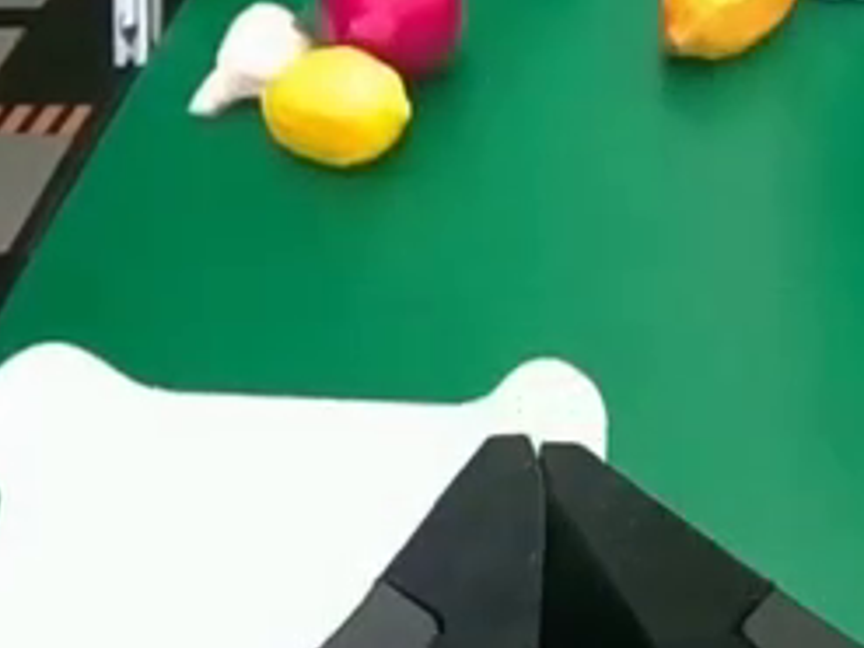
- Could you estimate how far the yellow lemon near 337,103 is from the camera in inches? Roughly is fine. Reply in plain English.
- 19 inches from the camera.
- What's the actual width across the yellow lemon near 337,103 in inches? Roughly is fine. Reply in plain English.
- Roughly 2 inches.
